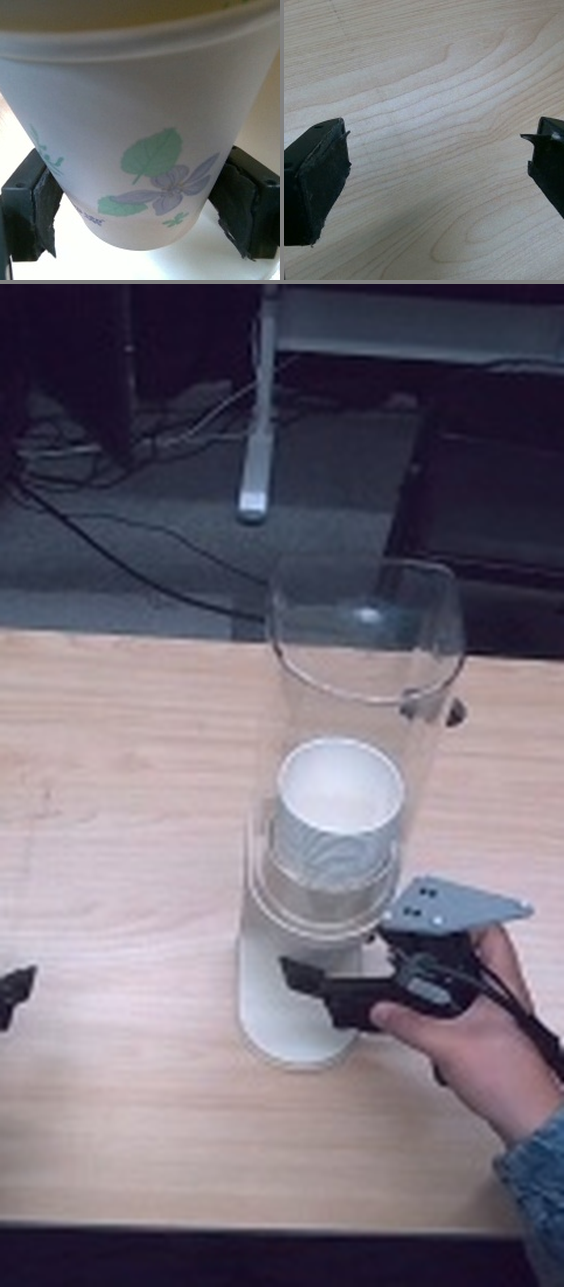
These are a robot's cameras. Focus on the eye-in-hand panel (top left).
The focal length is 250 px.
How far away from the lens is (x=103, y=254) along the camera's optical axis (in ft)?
0.496

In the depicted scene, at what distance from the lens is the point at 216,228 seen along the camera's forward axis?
15.8 cm

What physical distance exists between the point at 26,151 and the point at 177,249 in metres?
0.165

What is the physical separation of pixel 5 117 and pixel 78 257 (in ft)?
0.653

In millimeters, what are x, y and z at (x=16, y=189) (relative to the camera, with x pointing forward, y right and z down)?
(63, -32, 13)

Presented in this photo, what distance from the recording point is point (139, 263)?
0.483 ft

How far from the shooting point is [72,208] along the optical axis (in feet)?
0.614

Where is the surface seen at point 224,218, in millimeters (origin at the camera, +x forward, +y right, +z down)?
(87, 28, 26)

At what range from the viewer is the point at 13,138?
0.818ft

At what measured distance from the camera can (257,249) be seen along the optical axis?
0.245 feet

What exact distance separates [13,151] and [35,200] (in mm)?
196

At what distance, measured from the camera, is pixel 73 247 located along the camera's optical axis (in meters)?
0.155

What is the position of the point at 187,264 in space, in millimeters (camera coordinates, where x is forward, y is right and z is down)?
(146, 26, 70)

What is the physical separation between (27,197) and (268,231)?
66 millimetres

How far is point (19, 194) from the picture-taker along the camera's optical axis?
0.063m

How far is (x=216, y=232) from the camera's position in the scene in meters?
0.156
